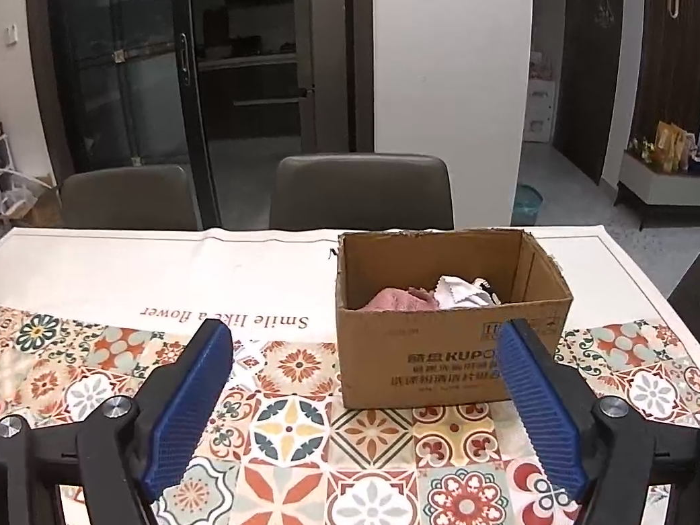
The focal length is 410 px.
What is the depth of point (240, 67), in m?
3.29
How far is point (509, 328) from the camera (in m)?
0.12
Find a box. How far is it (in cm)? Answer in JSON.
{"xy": [427, 357], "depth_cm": 39.0}
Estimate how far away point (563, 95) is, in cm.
329.8
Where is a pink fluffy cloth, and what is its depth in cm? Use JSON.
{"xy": [389, 299], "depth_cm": 47.7}
